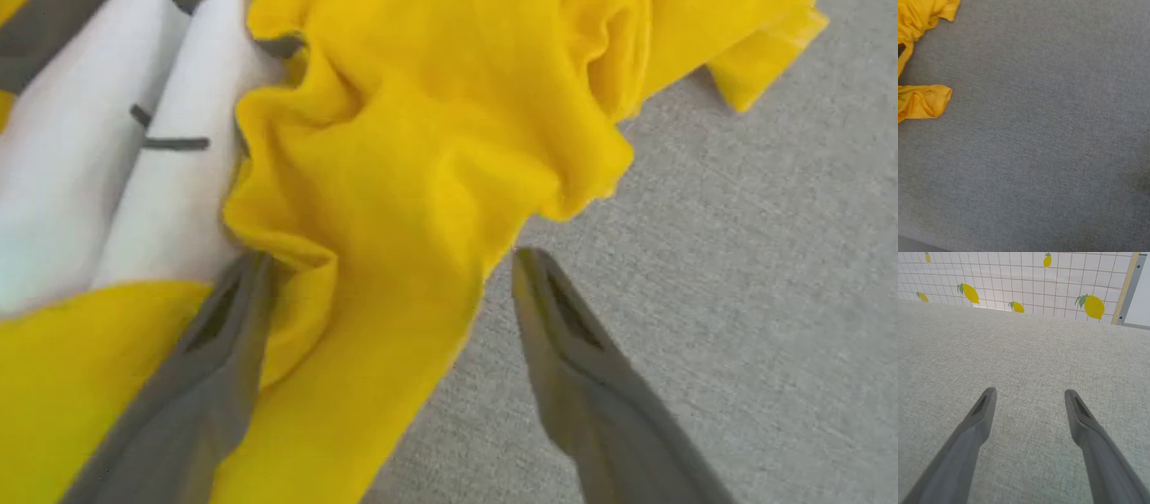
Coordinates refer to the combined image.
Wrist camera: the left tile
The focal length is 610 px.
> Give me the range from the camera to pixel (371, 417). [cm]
About 10.6 cm.
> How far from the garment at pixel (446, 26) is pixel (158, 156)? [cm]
About 5.8 cm.
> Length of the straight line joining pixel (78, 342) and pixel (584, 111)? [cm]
About 9.5 cm.
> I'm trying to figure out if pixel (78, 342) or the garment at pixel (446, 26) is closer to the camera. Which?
Pixel (78, 342).
